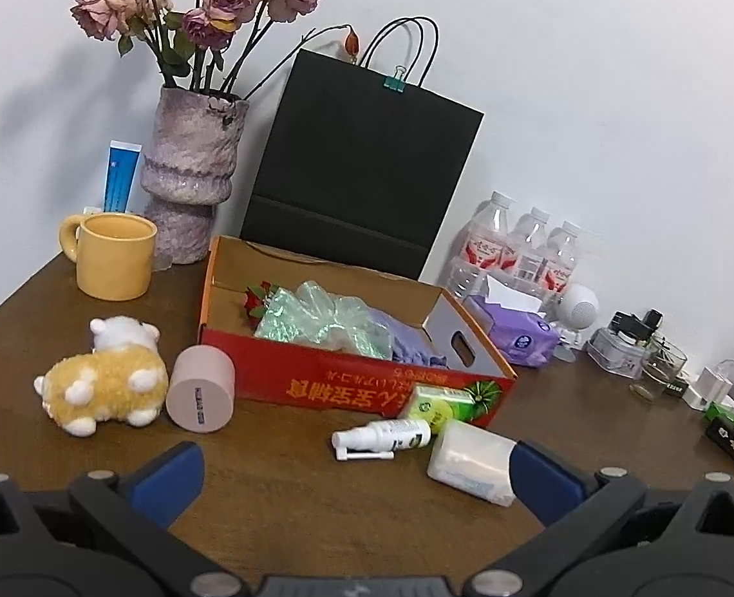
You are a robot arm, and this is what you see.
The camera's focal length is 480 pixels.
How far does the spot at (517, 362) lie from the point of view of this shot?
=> 70.5 centimeters or so.
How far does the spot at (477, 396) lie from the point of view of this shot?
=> 48.8 centimeters or so.
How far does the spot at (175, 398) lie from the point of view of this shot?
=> 34.8 centimeters or so.
